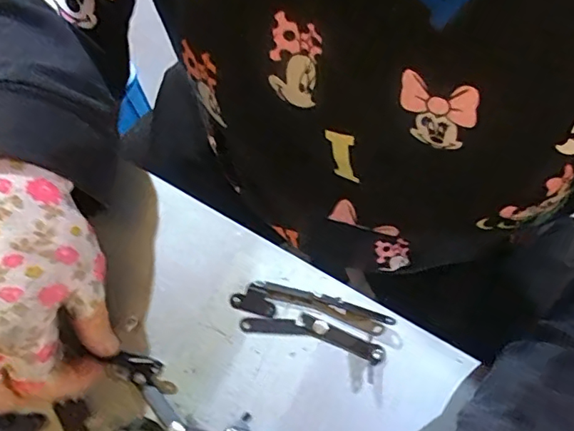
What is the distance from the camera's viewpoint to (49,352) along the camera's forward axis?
26.2cm

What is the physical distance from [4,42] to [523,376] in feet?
1.050

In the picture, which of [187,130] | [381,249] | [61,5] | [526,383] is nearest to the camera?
[526,383]

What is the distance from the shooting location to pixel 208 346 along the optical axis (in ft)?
1.052

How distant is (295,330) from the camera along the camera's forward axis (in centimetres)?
32.0

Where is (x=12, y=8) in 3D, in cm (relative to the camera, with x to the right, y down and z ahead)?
(-15.0, -11.3, 29.1)

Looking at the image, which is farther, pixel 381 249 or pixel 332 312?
pixel 381 249

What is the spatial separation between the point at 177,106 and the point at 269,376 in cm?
30.5

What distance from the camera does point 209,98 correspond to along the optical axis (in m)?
0.351

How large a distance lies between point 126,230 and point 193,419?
0.407 ft

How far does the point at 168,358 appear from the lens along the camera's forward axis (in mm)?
317

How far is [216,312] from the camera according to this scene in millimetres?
326

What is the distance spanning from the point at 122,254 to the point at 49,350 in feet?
0.281

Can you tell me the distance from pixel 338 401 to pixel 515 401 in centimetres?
10.0

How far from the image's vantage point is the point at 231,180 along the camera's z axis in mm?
492

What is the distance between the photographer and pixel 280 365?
1.033ft

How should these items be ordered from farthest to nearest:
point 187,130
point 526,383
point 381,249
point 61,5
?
point 187,130, point 381,249, point 61,5, point 526,383

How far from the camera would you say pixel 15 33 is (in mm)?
283

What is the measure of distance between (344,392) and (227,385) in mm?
69

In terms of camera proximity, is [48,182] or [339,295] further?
[339,295]

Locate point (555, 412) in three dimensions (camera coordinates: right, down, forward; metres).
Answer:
(0.123, 0.091, 0.239)

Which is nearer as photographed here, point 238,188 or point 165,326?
point 165,326

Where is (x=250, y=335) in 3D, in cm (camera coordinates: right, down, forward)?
(-2.2, 7.3, 32.1)
